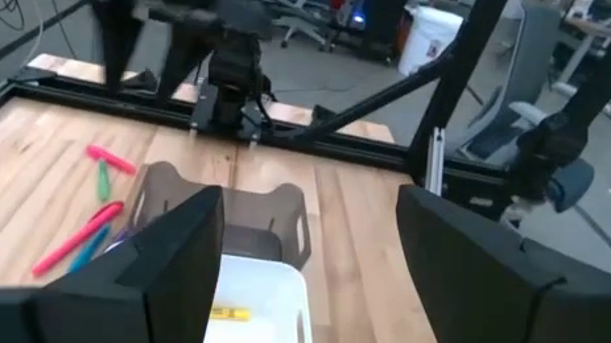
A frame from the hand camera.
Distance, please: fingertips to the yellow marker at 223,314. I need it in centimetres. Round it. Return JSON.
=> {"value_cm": 39}
